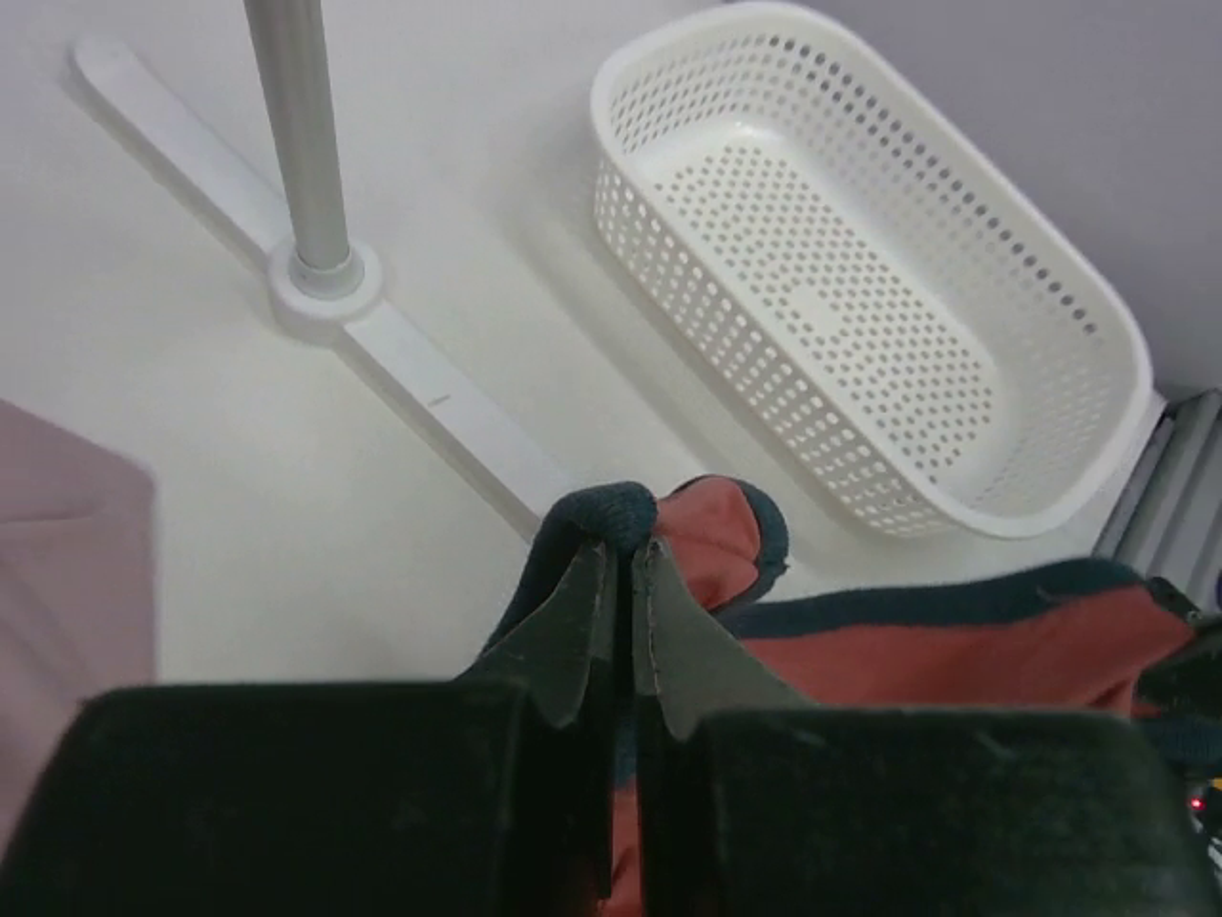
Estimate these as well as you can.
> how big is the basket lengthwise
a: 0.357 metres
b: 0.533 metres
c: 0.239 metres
a
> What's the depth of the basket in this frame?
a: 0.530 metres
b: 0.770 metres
a
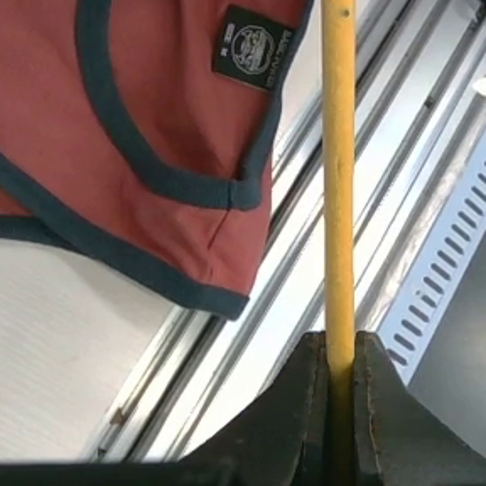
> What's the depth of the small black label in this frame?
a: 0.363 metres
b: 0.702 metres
a
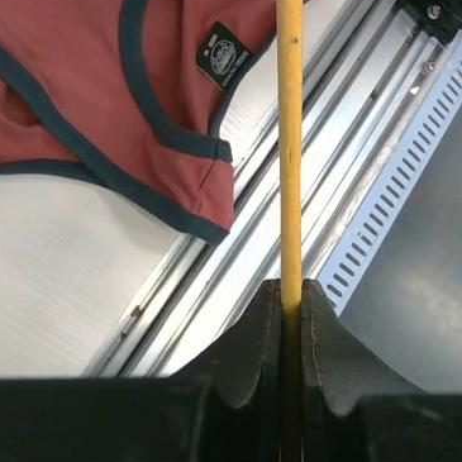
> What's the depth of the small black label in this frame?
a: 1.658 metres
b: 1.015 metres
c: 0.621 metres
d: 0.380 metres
d
